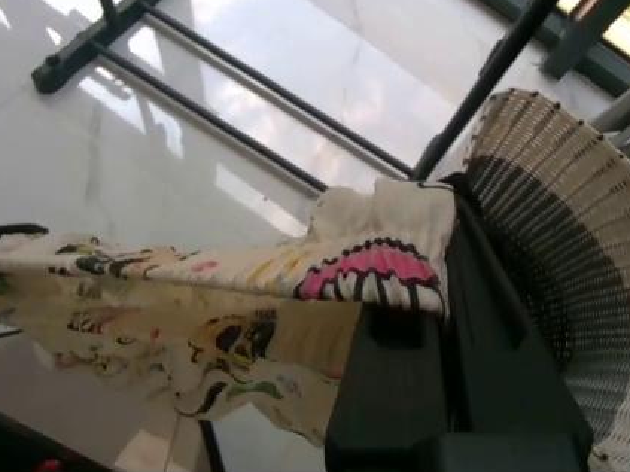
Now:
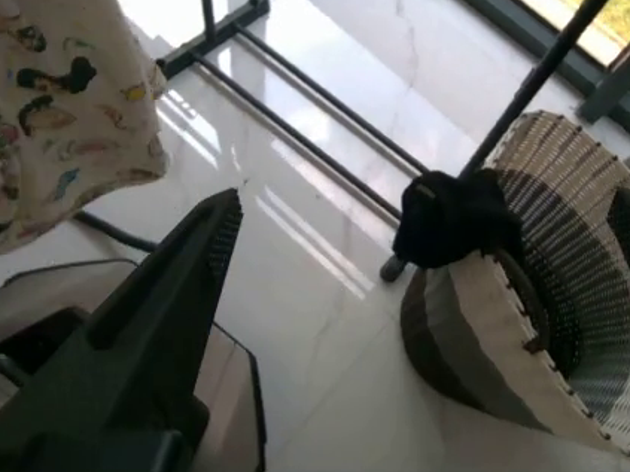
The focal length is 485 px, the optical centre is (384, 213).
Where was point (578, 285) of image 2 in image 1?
[564, 272]
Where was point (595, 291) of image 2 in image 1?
[583, 278]
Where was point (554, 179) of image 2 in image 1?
[531, 162]
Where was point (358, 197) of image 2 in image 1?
[309, 194]
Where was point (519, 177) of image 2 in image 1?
[490, 162]
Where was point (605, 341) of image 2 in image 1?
[599, 334]
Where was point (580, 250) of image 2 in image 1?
[564, 237]
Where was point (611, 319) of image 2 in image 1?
[604, 309]
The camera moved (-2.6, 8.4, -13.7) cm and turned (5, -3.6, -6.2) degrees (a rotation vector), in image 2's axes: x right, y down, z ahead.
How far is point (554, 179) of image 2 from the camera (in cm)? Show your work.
In image 1: (531, 162)
Lens distortion: small
Without the rotation = (531, 162) rotated by (-5, 3.6, 6.2) degrees = (567, 222)
Parallax in y = 222 - 179 = 43 px
Pixels from centre = 222 - 213 = 9 px
Depth = (focal length * move down - pixels from centre * move ahead) / parallax = (485 * 8.4 - 9 * (-13.7)) / 43 = (4074 - (-123.3)) / 43 = 4197.3 / 43 = 97.6 cm
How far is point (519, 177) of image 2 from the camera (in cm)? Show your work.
In image 1: (490, 162)
Lens distortion: small
Without the rotation = (490, 162) rotated by (-5, 3.6, 6.2) degrees = (525, 217)
Parallax in y = 217 - 177 = 40 px
Pixels from centre = 217 - 213 = 4 px
Depth = (focal length * move down - pixels from centre * move ahead) / parallax = (485 * 8.4 - 4 * (-13.7)) / 40 = (4074 - (-54.8)) / 40 = 4128.8 / 40 = 103.2 cm
